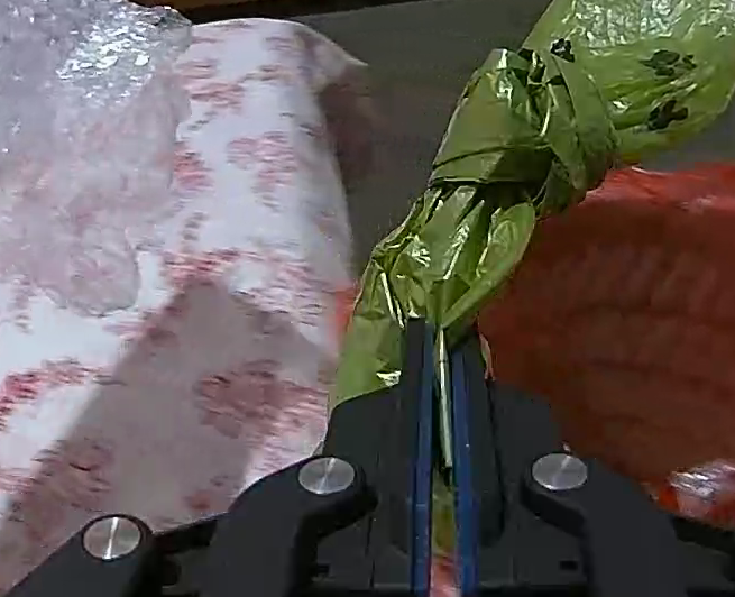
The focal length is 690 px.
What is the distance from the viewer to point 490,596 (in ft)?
0.232

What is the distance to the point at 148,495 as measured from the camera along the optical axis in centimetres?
24.7

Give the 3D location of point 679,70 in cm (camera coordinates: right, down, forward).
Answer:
(7.7, -5.4, 15.1)

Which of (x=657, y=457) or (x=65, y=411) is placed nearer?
(x=65, y=411)

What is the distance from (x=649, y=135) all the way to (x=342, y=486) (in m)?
0.107

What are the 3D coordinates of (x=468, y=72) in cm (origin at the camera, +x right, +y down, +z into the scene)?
(22.1, -49.8, 146.2)

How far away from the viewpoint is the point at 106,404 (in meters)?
0.278

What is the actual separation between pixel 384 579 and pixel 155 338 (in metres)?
0.250

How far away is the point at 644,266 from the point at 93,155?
29.6cm

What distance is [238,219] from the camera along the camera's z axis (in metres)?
0.358

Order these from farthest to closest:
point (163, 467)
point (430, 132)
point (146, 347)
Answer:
point (430, 132), point (146, 347), point (163, 467)

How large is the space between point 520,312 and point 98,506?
23.0 centimetres

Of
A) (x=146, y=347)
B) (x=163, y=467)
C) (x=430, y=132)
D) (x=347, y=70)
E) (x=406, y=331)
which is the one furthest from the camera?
(x=430, y=132)

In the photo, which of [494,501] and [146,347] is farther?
[146,347]

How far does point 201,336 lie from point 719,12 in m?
0.241

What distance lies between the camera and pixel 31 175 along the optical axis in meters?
0.178

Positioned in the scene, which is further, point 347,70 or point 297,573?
point 347,70

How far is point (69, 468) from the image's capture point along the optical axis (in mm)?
256

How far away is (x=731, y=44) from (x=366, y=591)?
155mm

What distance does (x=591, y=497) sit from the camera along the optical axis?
3.04 inches

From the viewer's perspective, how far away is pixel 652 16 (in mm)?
161

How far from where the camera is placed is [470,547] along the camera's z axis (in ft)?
0.250

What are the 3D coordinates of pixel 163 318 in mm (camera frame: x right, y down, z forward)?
(-94, 11, 311)
